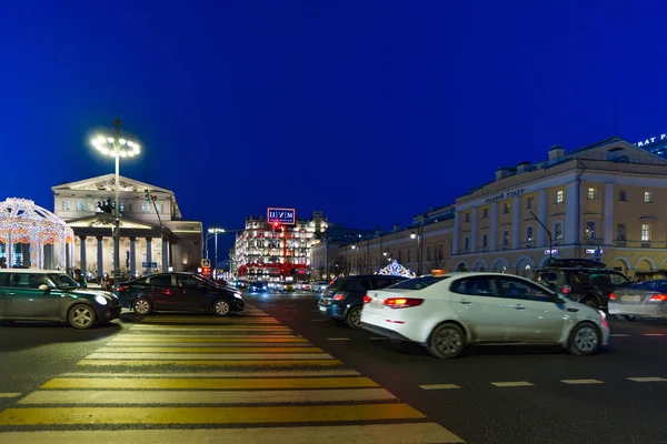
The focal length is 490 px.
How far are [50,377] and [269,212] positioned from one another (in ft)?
152

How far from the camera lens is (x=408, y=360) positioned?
29.9 ft

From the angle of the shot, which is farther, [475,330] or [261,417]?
[475,330]

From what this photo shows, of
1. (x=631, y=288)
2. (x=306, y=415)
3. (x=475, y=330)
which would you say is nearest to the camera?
(x=306, y=415)

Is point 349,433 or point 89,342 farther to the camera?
point 89,342

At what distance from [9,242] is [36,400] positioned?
23232 mm

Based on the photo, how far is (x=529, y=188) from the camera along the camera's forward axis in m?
56.3

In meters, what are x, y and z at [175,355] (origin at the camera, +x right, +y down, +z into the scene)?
(-2.96, 2.50, 9.19)

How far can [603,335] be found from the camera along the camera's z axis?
32.8 feet

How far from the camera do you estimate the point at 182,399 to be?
6.24m

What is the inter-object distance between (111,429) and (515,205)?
5878 cm

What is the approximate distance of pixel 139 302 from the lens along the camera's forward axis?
16.7m

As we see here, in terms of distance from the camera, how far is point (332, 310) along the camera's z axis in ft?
47.1

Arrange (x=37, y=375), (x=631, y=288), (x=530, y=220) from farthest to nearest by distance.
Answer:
(x=530, y=220) > (x=631, y=288) > (x=37, y=375)

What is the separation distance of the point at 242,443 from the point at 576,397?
4599 millimetres

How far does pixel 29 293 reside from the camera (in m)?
12.8

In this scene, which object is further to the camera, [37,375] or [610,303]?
[610,303]

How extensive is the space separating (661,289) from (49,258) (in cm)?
4399

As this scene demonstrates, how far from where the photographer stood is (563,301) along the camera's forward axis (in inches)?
390

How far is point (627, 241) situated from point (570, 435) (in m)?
54.0

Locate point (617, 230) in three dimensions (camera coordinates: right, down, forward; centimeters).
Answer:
(2960, 87, 5128)

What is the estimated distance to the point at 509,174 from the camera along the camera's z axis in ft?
210

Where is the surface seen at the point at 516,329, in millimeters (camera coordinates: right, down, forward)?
(3521, 2066, 9477)
